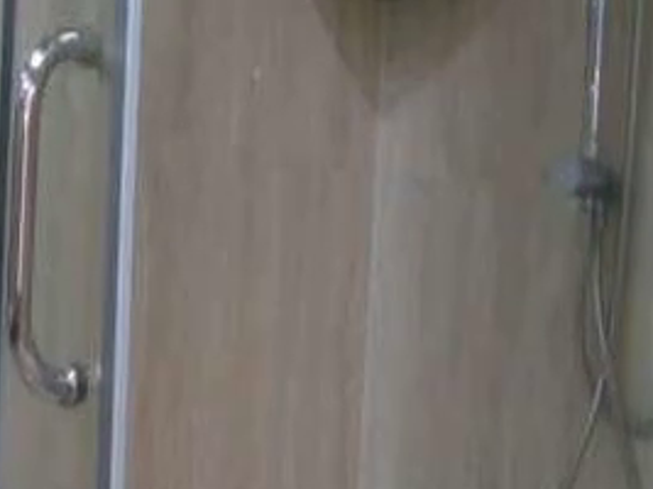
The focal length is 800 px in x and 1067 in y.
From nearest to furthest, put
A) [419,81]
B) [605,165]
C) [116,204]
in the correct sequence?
1. [116,204]
2. [605,165]
3. [419,81]

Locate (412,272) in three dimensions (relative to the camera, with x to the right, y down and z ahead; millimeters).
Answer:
(123, 33, 1218)

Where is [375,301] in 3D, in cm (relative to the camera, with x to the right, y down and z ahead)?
(7.1, 6.8, 125.3)

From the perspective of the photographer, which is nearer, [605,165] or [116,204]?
[116,204]

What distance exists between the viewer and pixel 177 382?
0.979 meters

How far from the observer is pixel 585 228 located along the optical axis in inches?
41.06

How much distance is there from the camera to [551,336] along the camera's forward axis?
1093mm

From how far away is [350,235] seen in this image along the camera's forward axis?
3.963 ft

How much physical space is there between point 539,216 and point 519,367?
0.157 metres

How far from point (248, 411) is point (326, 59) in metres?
0.396

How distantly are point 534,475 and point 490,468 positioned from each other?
63 millimetres

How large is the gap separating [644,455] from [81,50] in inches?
32.86

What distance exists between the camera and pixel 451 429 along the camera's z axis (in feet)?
3.861

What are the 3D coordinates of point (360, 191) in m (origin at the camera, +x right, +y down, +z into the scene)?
(0.047, -0.059, 1.224)

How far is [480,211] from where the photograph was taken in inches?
45.30

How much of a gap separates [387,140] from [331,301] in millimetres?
215

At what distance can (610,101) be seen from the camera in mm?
1022

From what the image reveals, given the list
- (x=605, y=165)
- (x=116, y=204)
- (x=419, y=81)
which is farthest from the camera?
(x=419, y=81)

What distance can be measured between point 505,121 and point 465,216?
113mm

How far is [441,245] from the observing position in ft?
3.904

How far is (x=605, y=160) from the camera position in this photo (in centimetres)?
102.4
